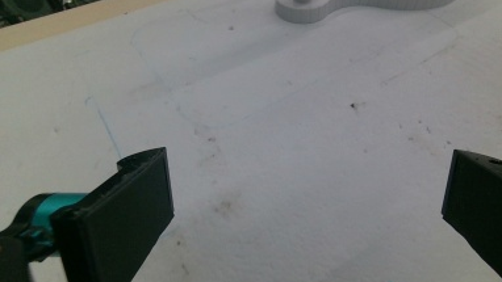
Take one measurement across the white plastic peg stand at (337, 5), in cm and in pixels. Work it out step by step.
Actual size: about 18.6 cm
Opposite edges: (276, 5), (442, 5)
Apparent size = 442 - 276 = 166 px
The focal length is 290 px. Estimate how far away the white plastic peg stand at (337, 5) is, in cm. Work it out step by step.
Depth = focal length * actual size / apparent size = 290 * 18.6 / 166 = 32.5 cm
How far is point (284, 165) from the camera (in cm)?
19.7
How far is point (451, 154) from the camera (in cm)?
20.3
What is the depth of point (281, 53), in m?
0.27
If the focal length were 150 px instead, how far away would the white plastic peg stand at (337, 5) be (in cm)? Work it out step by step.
Depth = focal length * actual size / apparent size = 150 * 18.6 / 166 = 16.8 cm
